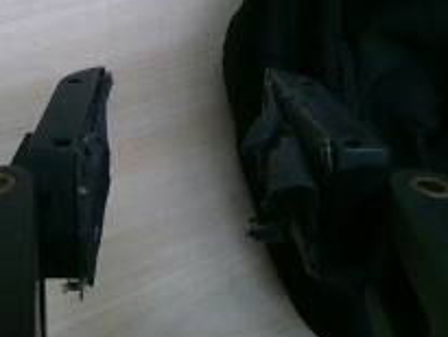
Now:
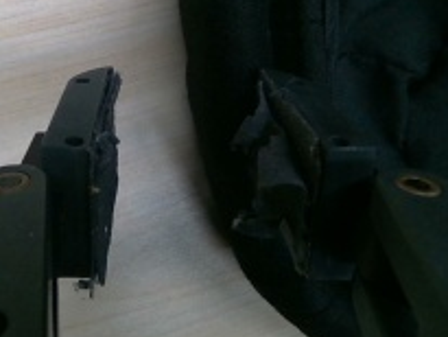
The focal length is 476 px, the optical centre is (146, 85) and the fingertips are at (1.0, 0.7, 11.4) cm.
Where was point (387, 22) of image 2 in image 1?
[398, 88]
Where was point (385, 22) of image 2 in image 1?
[396, 88]
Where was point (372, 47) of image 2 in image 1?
[388, 108]
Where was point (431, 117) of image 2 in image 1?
out of view
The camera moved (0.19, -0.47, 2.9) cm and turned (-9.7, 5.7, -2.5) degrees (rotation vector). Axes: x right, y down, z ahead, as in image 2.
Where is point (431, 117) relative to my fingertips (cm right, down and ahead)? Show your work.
Same point in image 1: out of view, so can't triangulate
Estimated depth ≈ 14.5 cm
Right of the camera = (x - centre x) × depth / focal length = (431 - 146) × 14.5 / 476 = 8.7 cm
Down from the camera = (y - centre y) × depth / focal length = (117 - 85) × 14.5 / 476 = 1.0 cm
From the fingertips = (right, down, depth) - fingertips = (8.7, 1.0, 14.5) - (1.0, 0.7, 11.4) = (7.7, 0.3, 3.1) cm
Between the fingers? no
